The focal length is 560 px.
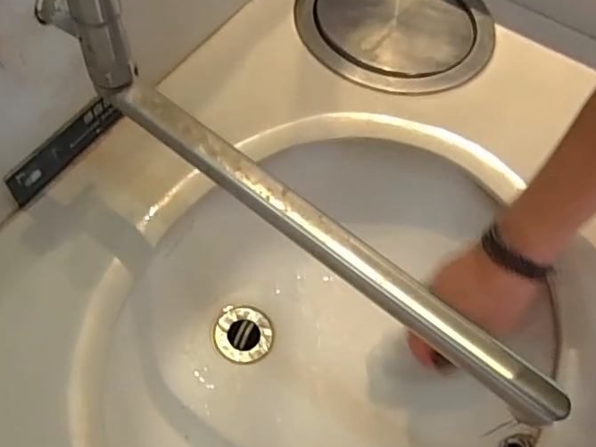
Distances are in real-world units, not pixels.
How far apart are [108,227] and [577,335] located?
373 millimetres

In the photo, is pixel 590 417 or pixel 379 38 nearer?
pixel 590 417

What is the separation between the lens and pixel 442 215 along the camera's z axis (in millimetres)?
522

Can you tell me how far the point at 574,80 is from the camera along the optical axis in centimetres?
58.4

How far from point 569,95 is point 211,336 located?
1.377 ft

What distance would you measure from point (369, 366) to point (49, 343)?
0.959ft

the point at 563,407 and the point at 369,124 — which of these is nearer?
the point at 563,407

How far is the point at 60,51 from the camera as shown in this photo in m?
0.38

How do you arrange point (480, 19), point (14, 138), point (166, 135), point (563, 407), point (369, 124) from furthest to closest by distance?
point (480, 19) > point (369, 124) > point (14, 138) > point (166, 135) > point (563, 407)

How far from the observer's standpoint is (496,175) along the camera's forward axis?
0.52 meters

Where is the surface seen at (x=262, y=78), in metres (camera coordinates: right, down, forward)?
(-0.035, -0.132, 0.527)

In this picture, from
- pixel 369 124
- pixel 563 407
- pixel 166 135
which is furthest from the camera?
pixel 369 124

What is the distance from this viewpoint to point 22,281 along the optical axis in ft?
1.33

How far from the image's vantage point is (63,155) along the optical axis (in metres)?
0.44

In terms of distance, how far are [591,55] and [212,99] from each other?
1.273 ft

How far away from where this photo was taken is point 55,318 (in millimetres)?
412

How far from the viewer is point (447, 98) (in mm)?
551

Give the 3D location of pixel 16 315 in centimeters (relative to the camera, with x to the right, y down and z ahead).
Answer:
(-21.3, 7.0, 40.0)

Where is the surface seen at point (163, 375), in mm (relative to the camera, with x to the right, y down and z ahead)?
(-128, 144, 511)

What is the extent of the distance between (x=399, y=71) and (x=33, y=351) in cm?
40.7

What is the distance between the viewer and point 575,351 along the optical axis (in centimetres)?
43.6

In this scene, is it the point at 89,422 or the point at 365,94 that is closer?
the point at 89,422

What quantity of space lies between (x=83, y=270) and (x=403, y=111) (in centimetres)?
32.0
